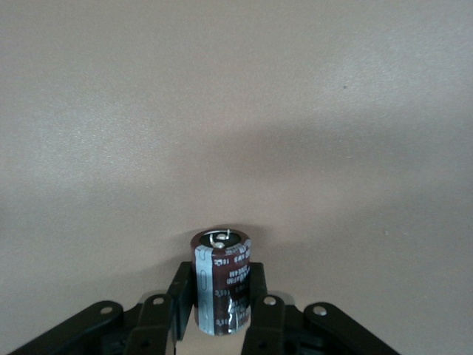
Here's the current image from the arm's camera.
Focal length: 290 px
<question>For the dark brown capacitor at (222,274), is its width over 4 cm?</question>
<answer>No.</answer>
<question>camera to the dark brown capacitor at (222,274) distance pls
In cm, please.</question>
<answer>Close to 13.4 cm.</answer>
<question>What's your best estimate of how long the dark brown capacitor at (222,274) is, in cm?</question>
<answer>It measures roughly 5.2 cm.</answer>
